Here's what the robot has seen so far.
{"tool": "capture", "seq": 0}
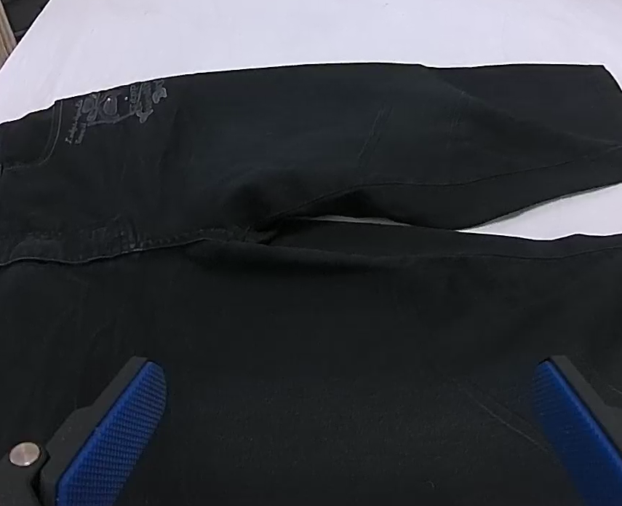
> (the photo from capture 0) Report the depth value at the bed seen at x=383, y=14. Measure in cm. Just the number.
53
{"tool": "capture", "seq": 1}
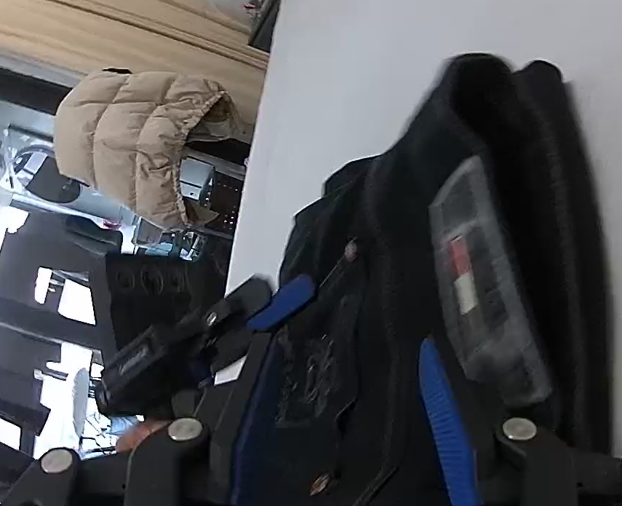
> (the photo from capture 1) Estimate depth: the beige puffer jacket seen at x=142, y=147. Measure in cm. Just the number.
140
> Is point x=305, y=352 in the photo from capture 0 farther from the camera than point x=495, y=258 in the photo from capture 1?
Yep.
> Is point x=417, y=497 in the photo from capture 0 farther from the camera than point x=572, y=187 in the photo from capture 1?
Yep.
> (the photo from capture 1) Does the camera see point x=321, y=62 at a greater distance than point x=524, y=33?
Yep.
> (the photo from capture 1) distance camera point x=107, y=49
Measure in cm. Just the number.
160
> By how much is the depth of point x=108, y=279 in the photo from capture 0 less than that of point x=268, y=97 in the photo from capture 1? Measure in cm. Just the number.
53
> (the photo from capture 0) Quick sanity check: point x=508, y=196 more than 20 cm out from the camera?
Yep.
